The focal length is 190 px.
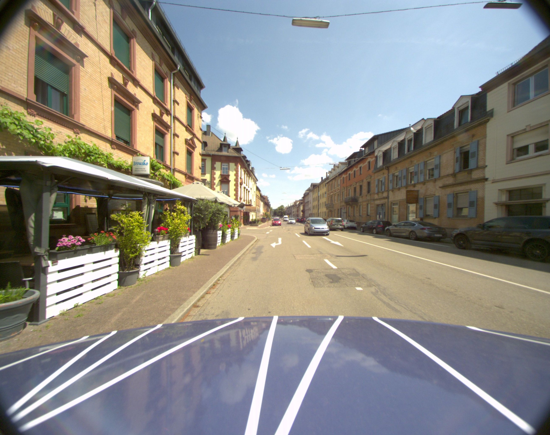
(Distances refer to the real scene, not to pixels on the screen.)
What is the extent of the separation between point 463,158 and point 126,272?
69.1 feet

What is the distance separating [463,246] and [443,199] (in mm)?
7874

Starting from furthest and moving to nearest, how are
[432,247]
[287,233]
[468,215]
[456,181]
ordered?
[287,233] > [456,181] > [468,215] > [432,247]

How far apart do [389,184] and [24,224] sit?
27142 millimetres

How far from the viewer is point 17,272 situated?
3080 millimetres

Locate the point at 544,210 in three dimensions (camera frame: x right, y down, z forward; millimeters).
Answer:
(13532, -466, 9750)

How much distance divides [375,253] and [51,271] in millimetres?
10087

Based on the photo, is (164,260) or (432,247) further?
(432,247)

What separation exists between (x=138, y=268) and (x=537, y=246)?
12.7 meters

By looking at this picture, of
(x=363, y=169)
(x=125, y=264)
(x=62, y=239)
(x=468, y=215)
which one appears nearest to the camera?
(x=125, y=264)

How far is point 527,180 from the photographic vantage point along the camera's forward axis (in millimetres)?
10276

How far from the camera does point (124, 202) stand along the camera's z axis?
697 centimetres

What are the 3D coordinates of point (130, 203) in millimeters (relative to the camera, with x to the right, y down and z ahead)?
(-5294, -586, 7005)

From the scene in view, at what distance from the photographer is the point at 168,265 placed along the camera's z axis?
5.77 metres

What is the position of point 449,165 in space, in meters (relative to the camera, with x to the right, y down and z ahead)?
(13.52, -4.23, 15.03)

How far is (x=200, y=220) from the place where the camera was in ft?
24.6

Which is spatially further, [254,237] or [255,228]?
[255,228]

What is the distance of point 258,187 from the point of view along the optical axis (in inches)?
2228

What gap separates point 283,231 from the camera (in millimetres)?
23282

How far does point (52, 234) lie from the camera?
590 cm

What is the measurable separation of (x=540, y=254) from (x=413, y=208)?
14407 mm

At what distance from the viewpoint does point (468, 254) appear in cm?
906

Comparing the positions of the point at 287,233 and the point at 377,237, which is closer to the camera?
the point at 377,237
